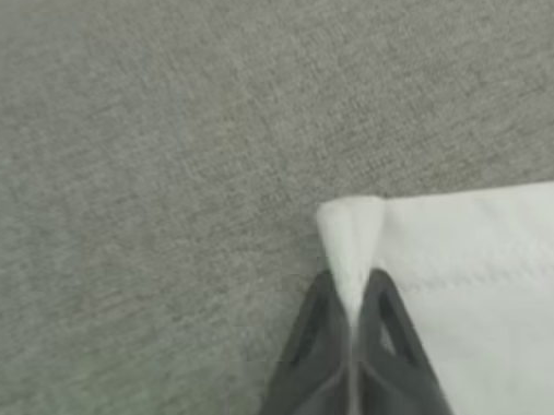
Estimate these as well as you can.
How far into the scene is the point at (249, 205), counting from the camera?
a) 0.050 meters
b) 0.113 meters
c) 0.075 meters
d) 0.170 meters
b)
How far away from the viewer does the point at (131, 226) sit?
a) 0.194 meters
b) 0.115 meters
b)
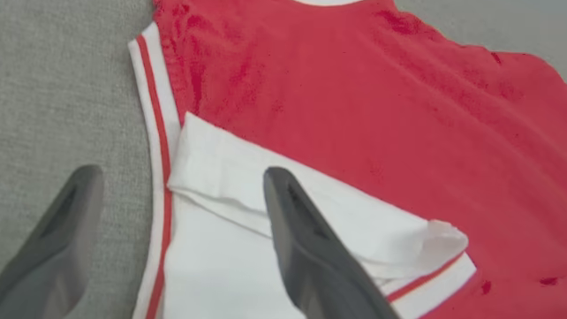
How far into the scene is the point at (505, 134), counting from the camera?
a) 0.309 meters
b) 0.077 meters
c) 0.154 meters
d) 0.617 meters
a)
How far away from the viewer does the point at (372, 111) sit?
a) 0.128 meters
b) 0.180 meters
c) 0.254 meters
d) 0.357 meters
c)
